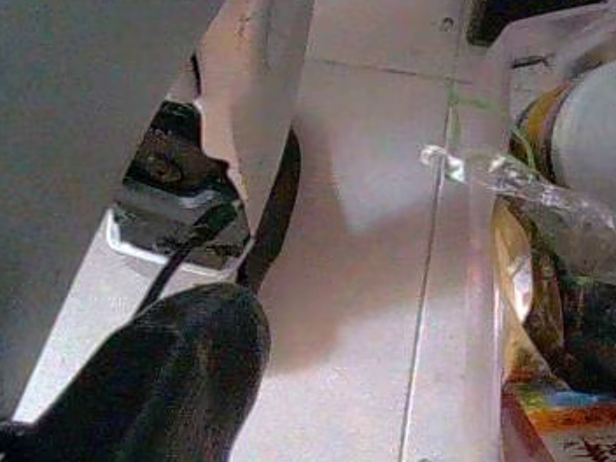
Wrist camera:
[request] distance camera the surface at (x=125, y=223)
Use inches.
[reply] 20 inches
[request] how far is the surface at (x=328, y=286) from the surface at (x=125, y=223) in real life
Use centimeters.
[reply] 17 centimeters
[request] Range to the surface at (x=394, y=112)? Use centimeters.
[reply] 58 centimeters
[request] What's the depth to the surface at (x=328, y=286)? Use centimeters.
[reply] 59 centimeters
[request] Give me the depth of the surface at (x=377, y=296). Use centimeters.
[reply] 58 centimeters
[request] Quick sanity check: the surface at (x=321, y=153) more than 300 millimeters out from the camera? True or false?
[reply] true
